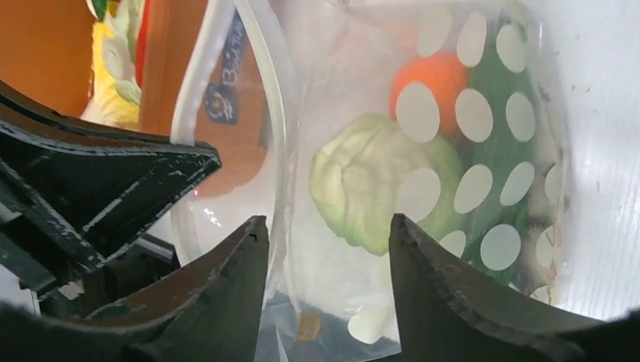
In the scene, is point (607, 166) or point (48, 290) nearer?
point (48, 290)

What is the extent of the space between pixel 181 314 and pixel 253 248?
0.161 ft

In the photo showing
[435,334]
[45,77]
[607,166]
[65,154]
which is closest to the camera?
[435,334]

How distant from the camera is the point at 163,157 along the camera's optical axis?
23.2 centimetres

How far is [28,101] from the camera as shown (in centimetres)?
21.1

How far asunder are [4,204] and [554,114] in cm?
34.1

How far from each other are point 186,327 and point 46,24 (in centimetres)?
55.6

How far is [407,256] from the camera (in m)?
0.114

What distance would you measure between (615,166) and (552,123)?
0.052 meters

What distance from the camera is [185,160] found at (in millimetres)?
240

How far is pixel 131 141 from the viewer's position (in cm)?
22.7

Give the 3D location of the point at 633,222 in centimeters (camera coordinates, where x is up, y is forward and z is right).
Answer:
(-2.8, 30.5, 21.5)

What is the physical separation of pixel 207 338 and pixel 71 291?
6.30 inches

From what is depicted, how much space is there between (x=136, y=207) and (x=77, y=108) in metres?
0.382

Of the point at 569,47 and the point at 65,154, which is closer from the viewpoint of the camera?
the point at 65,154

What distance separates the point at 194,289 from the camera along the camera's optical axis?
0.086 metres

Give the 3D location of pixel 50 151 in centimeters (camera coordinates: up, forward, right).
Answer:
(1.3, 19.6, -11.8)

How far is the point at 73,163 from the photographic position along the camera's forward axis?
0.205 m

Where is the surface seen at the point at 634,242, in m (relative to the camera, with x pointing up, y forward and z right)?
(-0.043, 0.305, 0.216)

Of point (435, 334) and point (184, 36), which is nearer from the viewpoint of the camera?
point (435, 334)

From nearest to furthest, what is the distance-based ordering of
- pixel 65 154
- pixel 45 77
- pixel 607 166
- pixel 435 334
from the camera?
pixel 435 334 → pixel 65 154 → pixel 607 166 → pixel 45 77

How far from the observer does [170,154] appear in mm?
234

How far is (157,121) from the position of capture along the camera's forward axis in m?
0.329
